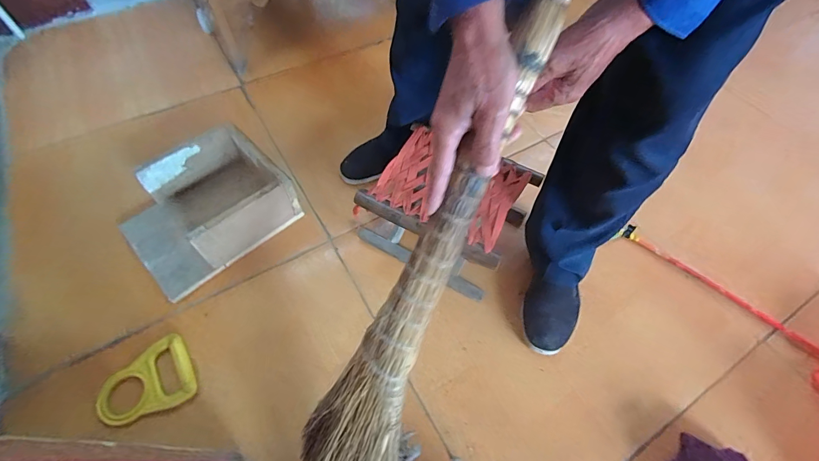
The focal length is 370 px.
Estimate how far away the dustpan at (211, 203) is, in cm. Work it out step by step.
Edge pixels: (134, 252), (271, 160)
True size ≈ 33.6 cm
Size in pixels = √((271 − 134)² + (252 − 160)²) = 165 px
Distance from the camera = focal length × true size ÷ size in pixels = 370 × 33.6 ÷ 165 = 75.3 cm
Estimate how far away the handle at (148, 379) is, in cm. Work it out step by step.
Edge pixels: (95, 409), (192, 360)
True size ≈ 18.3 cm
Size in pixels = √((192 − 95)² + (409 − 360)²) = 109 px
Distance from the camera = focal length × true size ÷ size in pixels = 370 × 18.3 ÷ 109 = 62.1 cm
